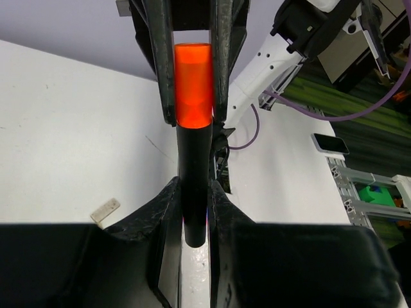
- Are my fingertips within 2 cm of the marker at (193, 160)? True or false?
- False.
